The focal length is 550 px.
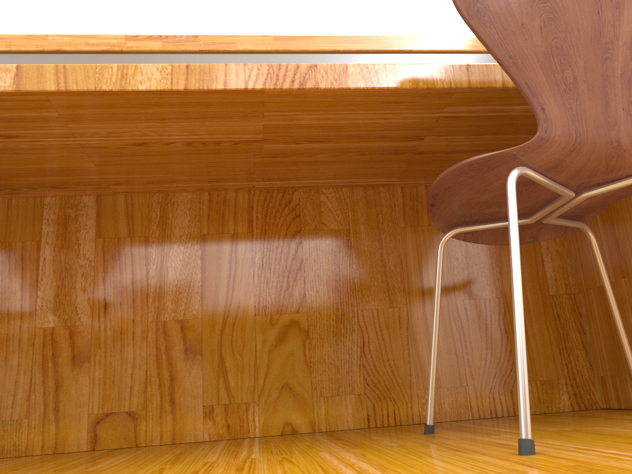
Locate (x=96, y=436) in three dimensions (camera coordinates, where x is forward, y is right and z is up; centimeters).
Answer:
(113, -45, -41)

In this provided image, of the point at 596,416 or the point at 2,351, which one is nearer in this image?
the point at 596,416

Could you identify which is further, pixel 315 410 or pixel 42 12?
pixel 42 12

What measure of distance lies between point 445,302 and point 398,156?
1.20ft

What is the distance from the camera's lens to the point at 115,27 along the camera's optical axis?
4.96m

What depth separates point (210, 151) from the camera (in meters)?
1.09

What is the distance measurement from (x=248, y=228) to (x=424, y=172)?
1.42 feet

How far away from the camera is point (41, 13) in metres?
4.82

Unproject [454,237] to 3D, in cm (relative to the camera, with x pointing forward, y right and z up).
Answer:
(102, 26, 0)

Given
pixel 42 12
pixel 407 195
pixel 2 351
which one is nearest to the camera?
pixel 2 351

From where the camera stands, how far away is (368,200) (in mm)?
1337

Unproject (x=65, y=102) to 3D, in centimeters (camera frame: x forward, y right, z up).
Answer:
(88, -40, 22)

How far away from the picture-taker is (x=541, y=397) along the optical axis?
1244 mm

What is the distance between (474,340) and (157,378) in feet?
2.34

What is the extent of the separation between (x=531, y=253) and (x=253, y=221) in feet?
2.24

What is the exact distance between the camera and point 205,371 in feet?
3.89

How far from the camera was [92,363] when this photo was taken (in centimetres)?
117

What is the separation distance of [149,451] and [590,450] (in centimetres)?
75

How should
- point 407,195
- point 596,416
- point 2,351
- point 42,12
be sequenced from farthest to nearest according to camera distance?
point 42,12, point 407,195, point 2,351, point 596,416

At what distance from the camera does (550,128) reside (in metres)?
0.75

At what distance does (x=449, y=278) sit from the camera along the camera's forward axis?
51.3 inches

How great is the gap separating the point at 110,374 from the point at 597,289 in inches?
43.0
